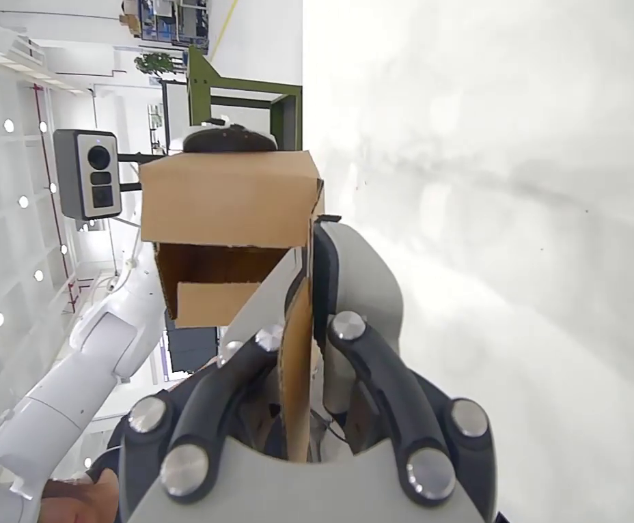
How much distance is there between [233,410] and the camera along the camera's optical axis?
0.226 feet

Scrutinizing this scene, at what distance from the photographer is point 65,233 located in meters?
6.093

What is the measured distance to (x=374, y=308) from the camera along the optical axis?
0.099 metres

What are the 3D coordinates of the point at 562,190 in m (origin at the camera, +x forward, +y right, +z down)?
(0.197, 0.153, -0.044)

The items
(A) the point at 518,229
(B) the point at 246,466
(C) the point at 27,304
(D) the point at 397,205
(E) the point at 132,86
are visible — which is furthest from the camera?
(E) the point at 132,86

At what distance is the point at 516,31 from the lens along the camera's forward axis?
0.205 m

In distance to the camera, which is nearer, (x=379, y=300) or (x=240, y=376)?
(x=240, y=376)

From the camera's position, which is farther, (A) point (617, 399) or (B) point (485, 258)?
(B) point (485, 258)

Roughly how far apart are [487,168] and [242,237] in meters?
0.202

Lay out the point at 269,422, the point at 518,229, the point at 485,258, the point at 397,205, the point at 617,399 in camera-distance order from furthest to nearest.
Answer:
the point at 397,205 > the point at 485,258 > the point at 518,229 > the point at 617,399 > the point at 269,422

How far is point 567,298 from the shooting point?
204mm

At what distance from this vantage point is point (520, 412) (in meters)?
0.250

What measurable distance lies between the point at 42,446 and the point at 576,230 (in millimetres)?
623

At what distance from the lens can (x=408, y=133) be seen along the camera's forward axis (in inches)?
12.97

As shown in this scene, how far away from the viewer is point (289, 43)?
8.036ft

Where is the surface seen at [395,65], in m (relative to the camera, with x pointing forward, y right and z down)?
(0.332, 0.080, -0.205)

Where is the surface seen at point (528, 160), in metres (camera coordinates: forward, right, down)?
(0.215, 0.143, -0.069)

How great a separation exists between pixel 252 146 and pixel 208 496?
0.184 m

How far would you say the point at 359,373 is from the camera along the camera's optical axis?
0.081 meters

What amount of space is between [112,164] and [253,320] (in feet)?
0.747

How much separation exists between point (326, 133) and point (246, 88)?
563 millimetres

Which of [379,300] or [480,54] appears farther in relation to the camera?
[480,54]

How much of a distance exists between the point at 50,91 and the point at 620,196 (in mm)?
8037
